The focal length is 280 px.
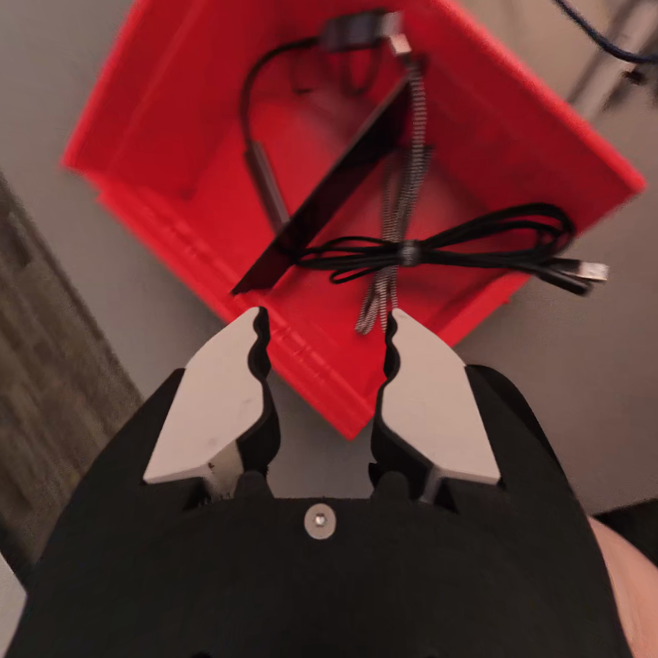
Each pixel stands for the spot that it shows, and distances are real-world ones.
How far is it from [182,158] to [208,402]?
26.7cm

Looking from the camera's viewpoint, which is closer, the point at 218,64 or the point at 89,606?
the point at 89,606

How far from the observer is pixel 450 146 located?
0.210 meters

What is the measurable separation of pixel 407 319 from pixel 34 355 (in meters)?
1.915

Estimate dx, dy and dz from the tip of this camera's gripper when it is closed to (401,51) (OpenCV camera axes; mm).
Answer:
(42, -152, 16)

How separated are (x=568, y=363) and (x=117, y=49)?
409 mm

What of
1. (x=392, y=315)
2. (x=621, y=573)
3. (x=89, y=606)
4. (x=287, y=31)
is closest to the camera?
(x=89, y=606)

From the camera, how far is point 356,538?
48 millimetres

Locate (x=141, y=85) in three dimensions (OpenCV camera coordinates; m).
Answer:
(-0.131, -0.170, 0.192)

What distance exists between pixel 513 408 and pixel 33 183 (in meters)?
0.565

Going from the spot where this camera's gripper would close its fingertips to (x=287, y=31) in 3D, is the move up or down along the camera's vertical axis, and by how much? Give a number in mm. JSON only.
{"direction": "up", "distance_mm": 238}

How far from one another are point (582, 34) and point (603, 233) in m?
0.149

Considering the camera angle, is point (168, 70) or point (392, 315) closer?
point (392, 315)

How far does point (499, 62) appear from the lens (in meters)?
0.139

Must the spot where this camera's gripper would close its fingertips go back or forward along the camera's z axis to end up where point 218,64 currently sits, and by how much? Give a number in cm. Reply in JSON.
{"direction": "forward", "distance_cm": 7.1}

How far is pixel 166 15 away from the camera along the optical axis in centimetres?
17.4

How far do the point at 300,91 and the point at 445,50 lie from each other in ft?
0.465

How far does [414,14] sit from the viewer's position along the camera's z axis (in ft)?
0.495

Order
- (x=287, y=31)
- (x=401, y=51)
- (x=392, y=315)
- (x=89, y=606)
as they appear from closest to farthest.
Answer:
(x=89, y=606) → (x=392, y=315) → (x=401, y=51) → (x=287, y=31)

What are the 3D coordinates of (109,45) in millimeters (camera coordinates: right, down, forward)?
(-220, -284, 277)

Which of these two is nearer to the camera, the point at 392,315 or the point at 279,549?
the point at 279,549

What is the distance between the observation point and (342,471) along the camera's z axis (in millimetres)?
306

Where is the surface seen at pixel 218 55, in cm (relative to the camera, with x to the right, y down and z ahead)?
(-8.4, -20.8, 21.0)

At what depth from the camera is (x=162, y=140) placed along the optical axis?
22.8 centimetres

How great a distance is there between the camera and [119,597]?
41 millimetres

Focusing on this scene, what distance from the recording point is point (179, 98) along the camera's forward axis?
8.45 inches

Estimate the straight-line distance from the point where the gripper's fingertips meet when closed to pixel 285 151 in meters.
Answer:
0.199
